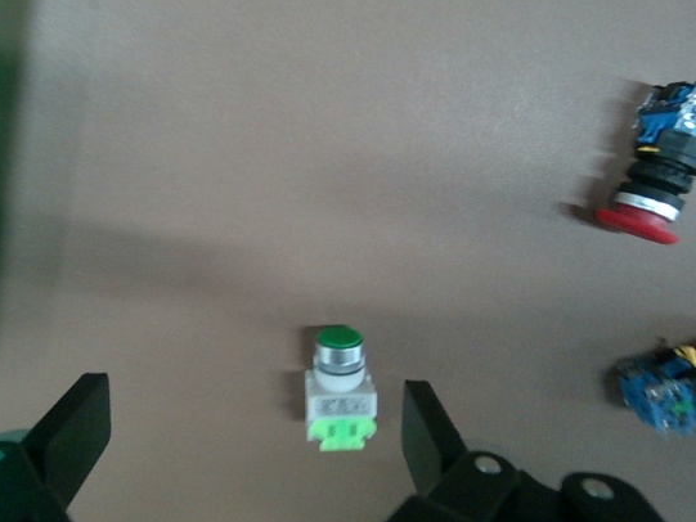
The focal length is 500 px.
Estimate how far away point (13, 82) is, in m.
0.249
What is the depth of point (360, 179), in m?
0.267
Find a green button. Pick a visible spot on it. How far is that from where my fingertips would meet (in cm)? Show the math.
Where the fingertips would meet: pixel (257, 408), depth ≈ 16.4 cm
Green button: pixel (340, 337), depth ≈ 27.1 cm
Forward = object depth - fingertip depth = 27.1 - 16.4 = 10.7 cm
Right of the fingertips ≈ 3.9 cm
Down from the fingertips ≈ 0.2 cm
Distance = sqrt(forward^2 + right^2 + down^2) = sqrt(10.7^2 + 3.9^2 + 0.2^2) = 11.4 cm
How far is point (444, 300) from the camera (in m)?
0.284
